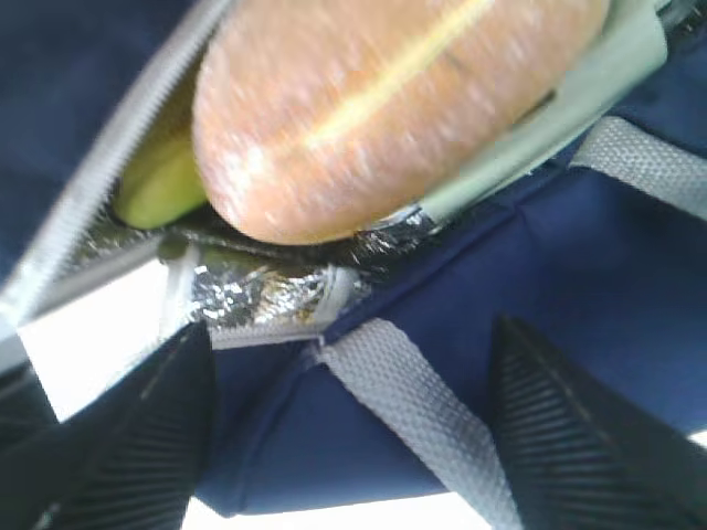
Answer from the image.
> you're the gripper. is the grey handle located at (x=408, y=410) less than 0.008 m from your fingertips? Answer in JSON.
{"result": false}
